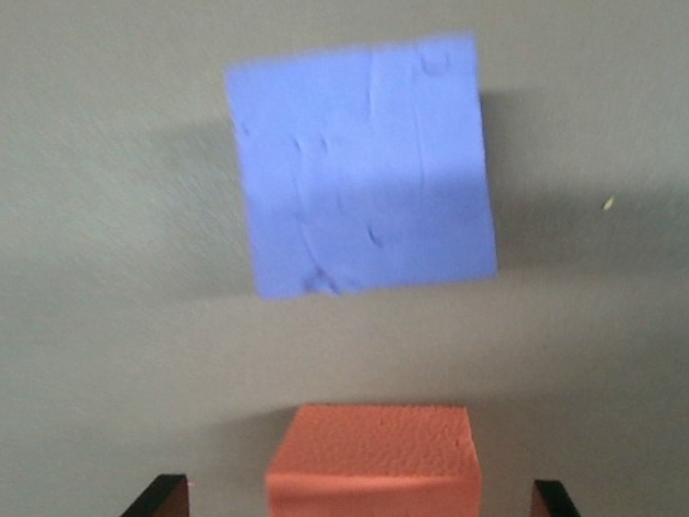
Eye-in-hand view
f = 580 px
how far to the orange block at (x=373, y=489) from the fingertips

1.3 centimetres.

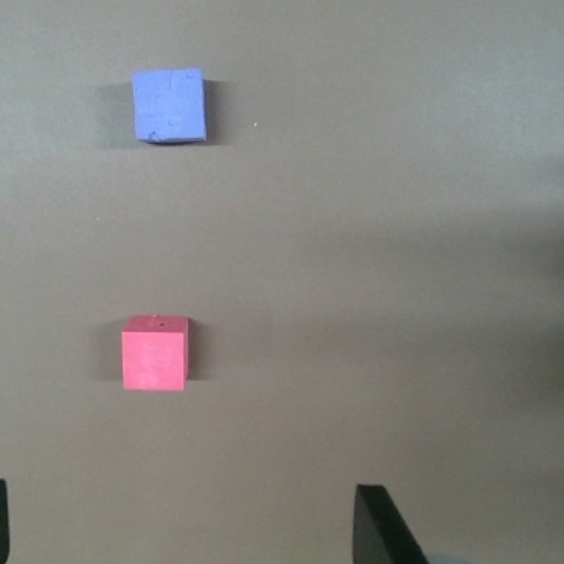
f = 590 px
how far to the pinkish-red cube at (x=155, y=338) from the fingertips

40.2 centimetres.

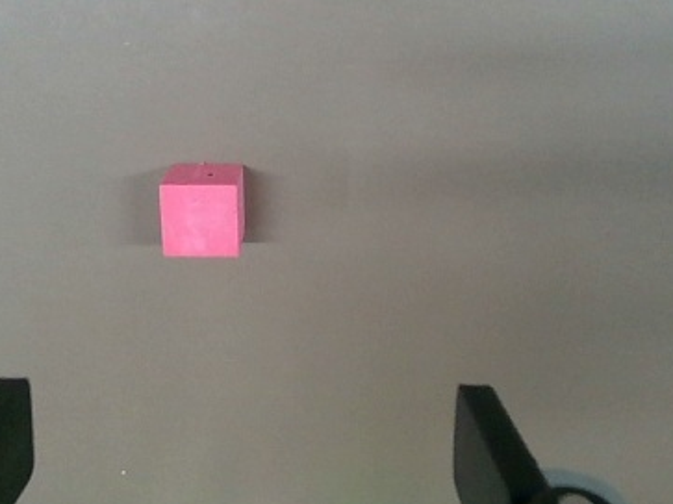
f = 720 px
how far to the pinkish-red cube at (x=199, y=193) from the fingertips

39.2 centimetres.

